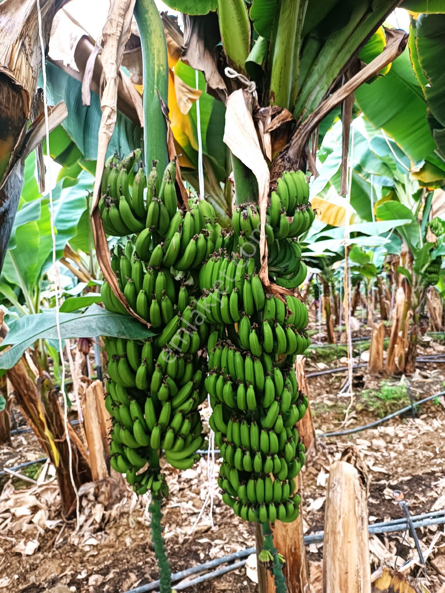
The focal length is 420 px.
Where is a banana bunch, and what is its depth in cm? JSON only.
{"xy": [257, 356], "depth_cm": 117.3}
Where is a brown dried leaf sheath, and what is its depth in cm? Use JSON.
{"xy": [252, 161], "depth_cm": 116.1}
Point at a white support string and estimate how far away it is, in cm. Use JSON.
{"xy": [210, 443], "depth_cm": 147.4}
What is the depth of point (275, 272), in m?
1.291
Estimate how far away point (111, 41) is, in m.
1.121
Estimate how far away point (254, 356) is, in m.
1.174
